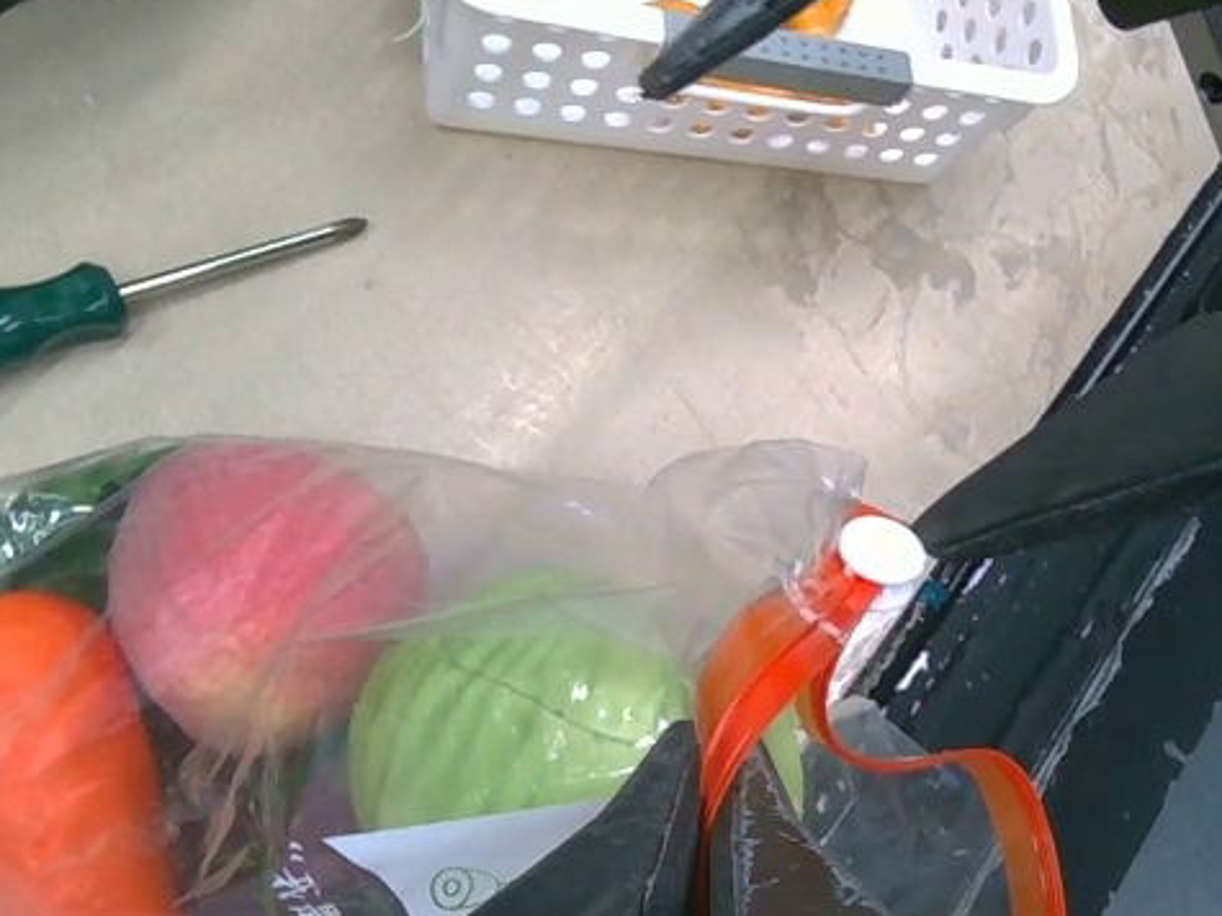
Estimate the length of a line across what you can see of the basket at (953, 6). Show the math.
True span ~ 20.8 cm
Edges: (425, 61), (1076, 61)
Span in the image = 1076 - 425 = 651 px
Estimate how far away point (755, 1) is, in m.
0.147
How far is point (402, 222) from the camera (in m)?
0.354
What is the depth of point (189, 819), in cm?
22.9
